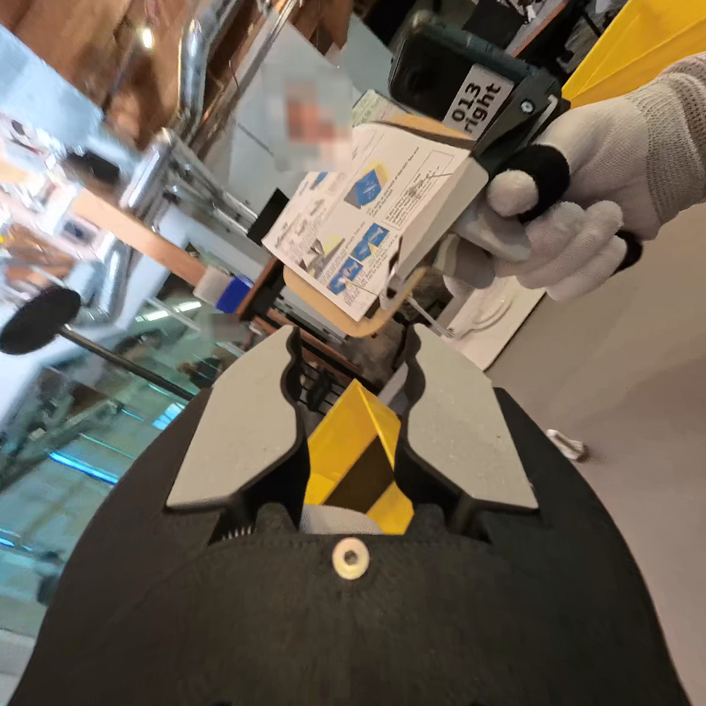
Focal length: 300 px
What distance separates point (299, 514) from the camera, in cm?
Point (299, 514) sits about 10.2 centimeters away.
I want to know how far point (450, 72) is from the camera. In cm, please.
It's roughly 18.9 centimeters from the lens.
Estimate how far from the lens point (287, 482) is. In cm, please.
Maybe 7.0 centimeters.
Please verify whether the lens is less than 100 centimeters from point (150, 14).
Nope.
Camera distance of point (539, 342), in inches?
Roughly 14.7 inches from the viewpoint.
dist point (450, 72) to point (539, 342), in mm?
302 millimeters or so.
